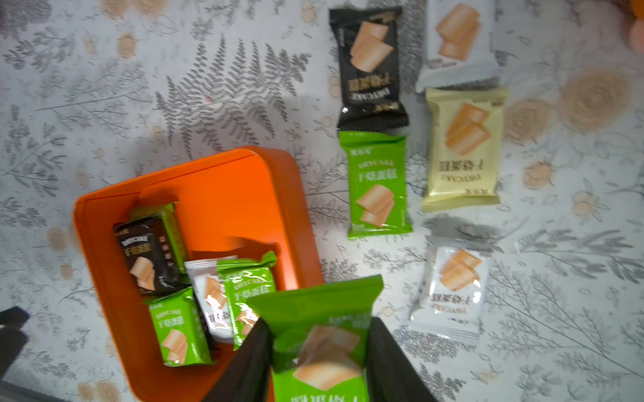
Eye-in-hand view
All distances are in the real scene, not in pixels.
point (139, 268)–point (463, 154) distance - 29.6 cm
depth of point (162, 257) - 21.1 cm
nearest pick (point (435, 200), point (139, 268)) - point (435, 200)
